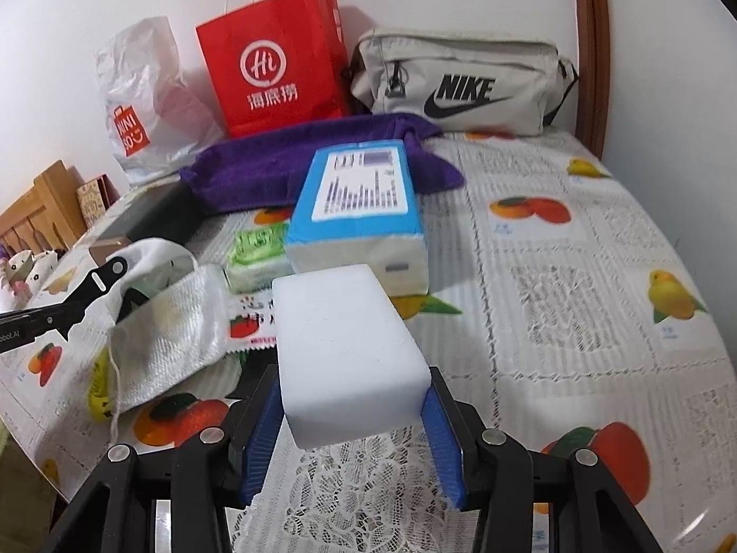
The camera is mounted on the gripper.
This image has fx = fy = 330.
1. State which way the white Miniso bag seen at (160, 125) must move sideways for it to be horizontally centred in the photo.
right
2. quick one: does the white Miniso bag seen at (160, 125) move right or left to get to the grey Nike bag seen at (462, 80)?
right
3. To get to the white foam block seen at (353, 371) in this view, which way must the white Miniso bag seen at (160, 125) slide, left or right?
right
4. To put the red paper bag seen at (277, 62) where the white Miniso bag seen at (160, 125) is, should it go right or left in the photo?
left
